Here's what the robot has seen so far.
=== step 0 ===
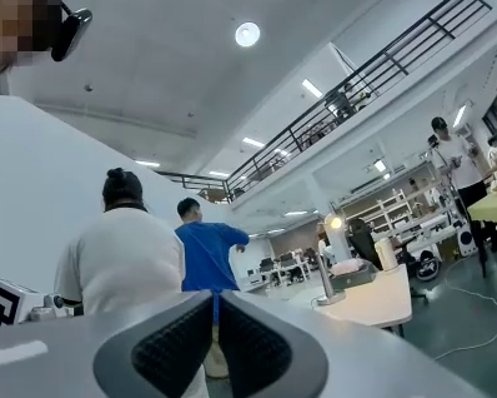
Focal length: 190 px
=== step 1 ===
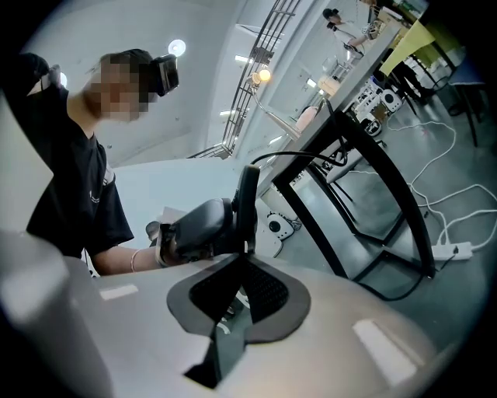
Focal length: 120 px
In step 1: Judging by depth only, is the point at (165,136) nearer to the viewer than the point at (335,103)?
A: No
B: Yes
A: No

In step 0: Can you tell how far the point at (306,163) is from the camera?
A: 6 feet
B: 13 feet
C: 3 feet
B: 13 feet

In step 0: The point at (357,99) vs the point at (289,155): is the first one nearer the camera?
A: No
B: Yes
B: Yes

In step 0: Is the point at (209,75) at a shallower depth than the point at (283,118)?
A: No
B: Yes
B: Yes

